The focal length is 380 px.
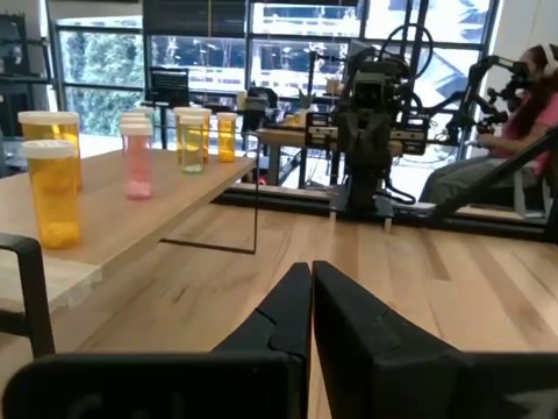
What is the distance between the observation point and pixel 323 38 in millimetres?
3947

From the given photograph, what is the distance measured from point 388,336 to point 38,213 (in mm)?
223

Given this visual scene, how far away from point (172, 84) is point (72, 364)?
446.5cm

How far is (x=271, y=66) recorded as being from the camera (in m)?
4.110

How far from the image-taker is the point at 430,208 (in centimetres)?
75.5

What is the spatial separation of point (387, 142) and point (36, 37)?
14.883 ft

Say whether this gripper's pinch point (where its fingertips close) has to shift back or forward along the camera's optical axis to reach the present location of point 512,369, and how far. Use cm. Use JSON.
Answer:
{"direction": "back", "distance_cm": 7.4}

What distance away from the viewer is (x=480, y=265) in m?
0.589

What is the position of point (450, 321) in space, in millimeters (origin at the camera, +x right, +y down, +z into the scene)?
(199, 130, 435)

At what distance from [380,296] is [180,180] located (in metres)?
0.287

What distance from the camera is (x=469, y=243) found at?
0.672 metres

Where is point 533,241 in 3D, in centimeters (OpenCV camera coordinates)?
(47.8, 6.0, 70.9)

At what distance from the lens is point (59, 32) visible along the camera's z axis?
448.0 centimetres

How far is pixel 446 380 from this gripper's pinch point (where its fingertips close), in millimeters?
73

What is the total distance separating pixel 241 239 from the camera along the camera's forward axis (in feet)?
2.063

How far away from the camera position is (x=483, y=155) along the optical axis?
2398 mm

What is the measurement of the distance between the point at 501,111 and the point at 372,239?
196.2 cm

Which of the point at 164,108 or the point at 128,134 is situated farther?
the point at 164,108

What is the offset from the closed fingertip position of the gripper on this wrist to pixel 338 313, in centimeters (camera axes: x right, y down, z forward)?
(0.3, 0.1, -3.5)

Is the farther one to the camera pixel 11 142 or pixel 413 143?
pixel 11 142

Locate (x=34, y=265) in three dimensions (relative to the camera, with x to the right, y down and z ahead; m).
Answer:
(-0.102, 0.024, 0.155)

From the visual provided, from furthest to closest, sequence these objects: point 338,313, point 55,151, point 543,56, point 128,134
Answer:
point 543,56
point 128,134
point 55,151
point 338,313

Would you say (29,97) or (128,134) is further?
(29,97)

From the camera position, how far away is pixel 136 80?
4416 millimetres

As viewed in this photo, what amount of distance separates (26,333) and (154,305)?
0.276 m

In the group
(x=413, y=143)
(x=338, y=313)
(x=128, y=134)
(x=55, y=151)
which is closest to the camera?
(x=338, y=313)

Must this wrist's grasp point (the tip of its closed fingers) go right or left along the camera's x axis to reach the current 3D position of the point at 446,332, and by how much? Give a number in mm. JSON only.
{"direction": "right", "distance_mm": 178}
